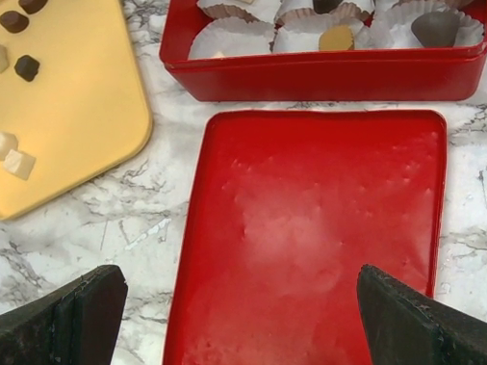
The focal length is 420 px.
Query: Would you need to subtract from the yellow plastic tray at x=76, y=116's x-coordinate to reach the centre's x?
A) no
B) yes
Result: A
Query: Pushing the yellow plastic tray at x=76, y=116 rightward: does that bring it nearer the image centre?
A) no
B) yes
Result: B
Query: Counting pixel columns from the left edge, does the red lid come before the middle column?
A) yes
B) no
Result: B
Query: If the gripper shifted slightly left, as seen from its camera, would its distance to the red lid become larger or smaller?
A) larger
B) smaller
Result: A
